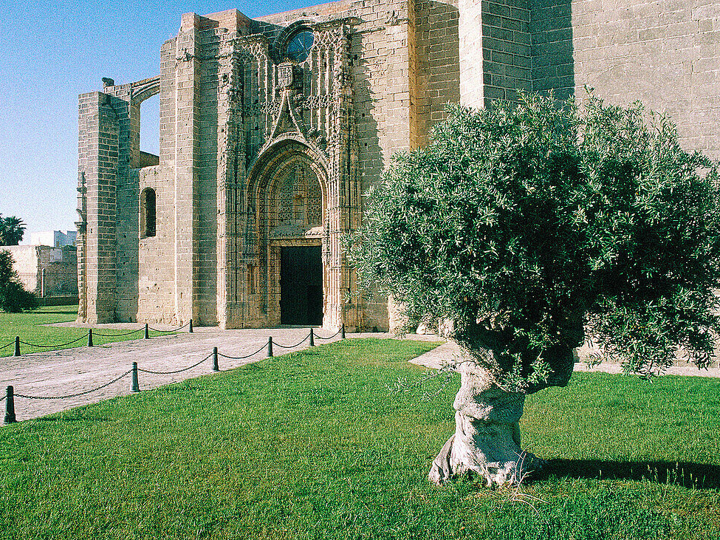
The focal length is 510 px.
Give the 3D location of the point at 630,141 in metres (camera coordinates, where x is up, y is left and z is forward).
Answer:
(1.01, -2.13, 4.03)

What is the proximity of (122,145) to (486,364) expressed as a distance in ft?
66.2

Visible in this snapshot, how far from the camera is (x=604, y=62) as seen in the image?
962 centimetres

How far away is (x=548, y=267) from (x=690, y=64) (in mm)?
8040

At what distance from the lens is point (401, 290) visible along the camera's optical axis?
163 inches

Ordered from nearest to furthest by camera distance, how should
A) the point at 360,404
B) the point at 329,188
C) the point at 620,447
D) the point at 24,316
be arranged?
1. the point at 620,447
2. the point at 360,404
3. the point at 329,188
4. the point at 24,316

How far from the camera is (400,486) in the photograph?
431 cm

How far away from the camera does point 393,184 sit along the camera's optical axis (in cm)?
412

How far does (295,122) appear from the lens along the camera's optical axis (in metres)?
16.9

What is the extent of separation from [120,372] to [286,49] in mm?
12999

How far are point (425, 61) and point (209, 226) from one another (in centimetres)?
919

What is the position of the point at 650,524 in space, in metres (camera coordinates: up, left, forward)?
(-1.81, -2.07, 3.64)

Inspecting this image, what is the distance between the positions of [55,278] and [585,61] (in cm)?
3597

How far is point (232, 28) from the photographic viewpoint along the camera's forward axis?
1778 cm

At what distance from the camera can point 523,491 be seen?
4174 millimetres

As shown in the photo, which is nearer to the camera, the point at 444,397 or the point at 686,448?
the point at 686,448

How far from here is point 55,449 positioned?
17.0 feet

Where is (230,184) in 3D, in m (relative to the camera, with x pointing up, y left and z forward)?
(2.95, 4.46, 17.33)

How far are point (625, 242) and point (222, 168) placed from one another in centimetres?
1570

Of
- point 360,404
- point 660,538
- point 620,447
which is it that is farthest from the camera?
point 360,404

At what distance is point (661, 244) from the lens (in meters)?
3.53

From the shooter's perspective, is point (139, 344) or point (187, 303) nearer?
point (139, 344)

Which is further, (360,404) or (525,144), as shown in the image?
(360,404)
